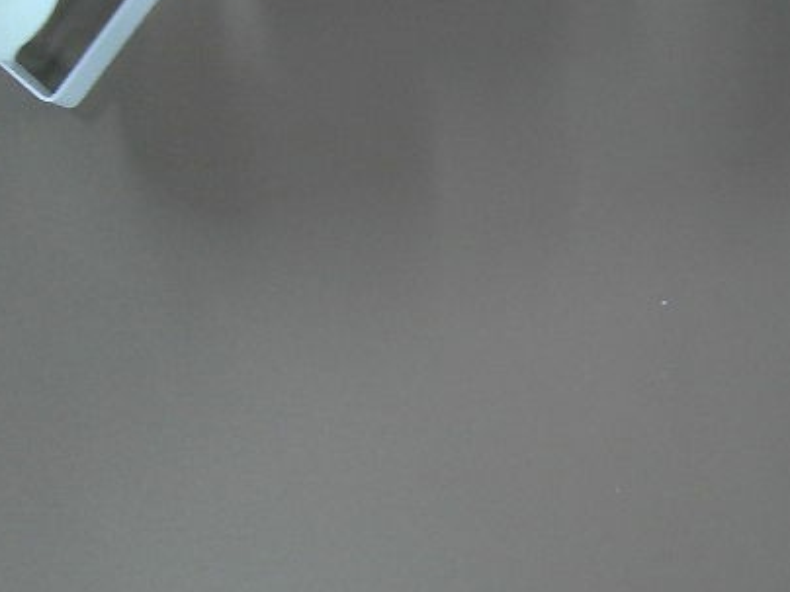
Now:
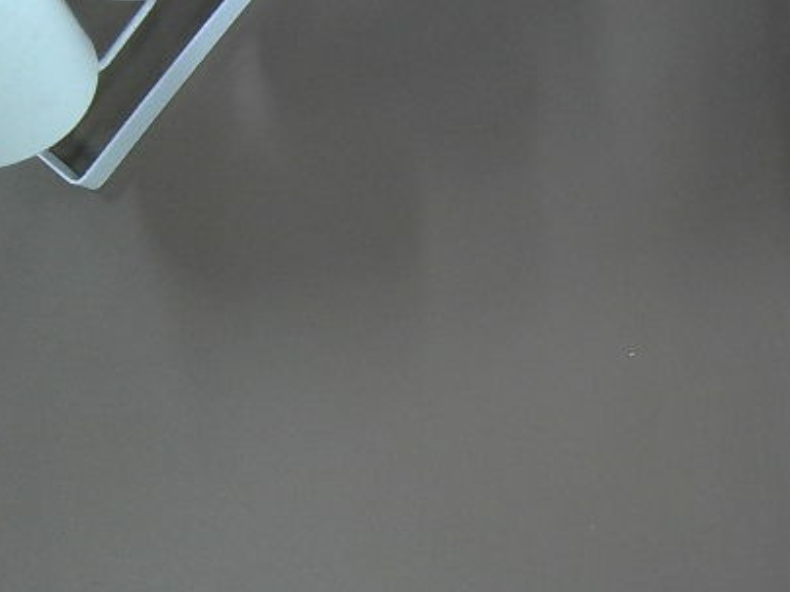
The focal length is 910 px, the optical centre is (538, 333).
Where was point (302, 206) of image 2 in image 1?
[300, 129]
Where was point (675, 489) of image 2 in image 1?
[708, 447]
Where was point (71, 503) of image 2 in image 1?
[49, 452]
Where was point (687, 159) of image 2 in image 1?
[732, 82]
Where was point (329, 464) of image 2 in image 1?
[331, 414]
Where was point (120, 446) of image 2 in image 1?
[102, 392]
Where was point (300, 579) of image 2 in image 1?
[299, 537]
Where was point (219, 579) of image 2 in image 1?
[212, 536]
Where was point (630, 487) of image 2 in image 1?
[659, 444]
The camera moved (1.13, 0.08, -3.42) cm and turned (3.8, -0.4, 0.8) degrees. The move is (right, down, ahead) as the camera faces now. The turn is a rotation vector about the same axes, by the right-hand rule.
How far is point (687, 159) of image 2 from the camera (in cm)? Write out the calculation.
Same point in image 1: (732, 82)
Lens distortion: small
Corrected for the turn = (732, 82) rotated by (-3.8, 0.4, -0.8) degrees = (732, 143)
Shift in x = 732 - 687 = 45 px
Pixels from centre = 732 - 538 = 194 px
Depth = (focal length * move right - pixels from centre * move ahead) / shift = (910 * 1.13 - 194 * (-3.42)) / 45 = (1028.3 - (-663.48)) / 45 = 1691.78 / 45 = 37.6 cm
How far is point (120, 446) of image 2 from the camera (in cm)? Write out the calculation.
Same point in image 1: (102, 392)
Lens distortion: small
Corrected for the turn = (102, 392) rotated by (-3.8, 0.4, -0.8) degrees = (108, 459)
Shift in y = 459 - 446 = 13 px
Pixels from centre = 459 - 333 = 126 px
Depth = (focal length * move down - pixels from centre * move ahead) / shift = (910 * 0.08 - 126 * (-3.42)) / 13 = (72.8 - (-430.92)) / 13 = 503.72 / 13 = 38.7 cm
